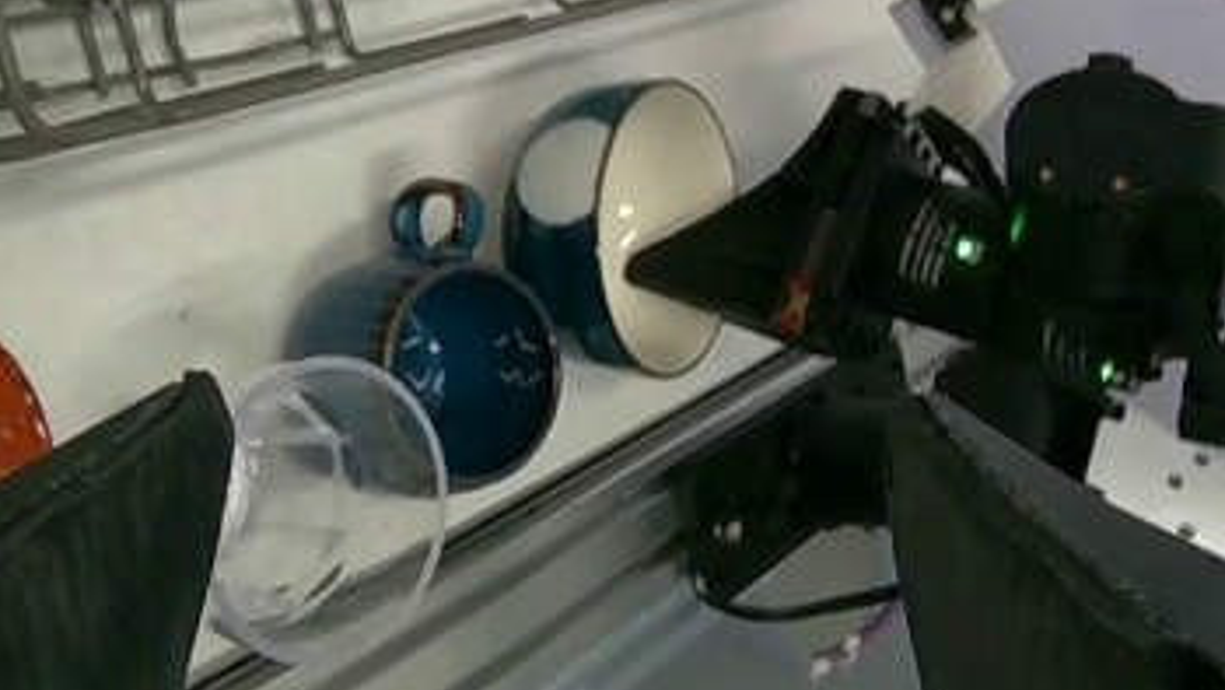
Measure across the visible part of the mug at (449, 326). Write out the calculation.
True span: about 8.5 cm
Endpoints: (370, 263), (556, 412)
Span in the image = sqrt((556 - 370)^2 + (412 - 263)^2) = 238 px
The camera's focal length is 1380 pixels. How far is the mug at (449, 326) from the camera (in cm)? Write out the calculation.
Depth = focal length * true span / span in the image = 1380 * 8.5 / 238 = 49.3 cm
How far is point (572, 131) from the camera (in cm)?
52.4
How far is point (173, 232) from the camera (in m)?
0.445
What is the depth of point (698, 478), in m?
0.623
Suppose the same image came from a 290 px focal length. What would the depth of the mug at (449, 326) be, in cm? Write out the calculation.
Depth = focal length * true span / span in the image = 290 * 8.5 / 238 = 10.4 cm
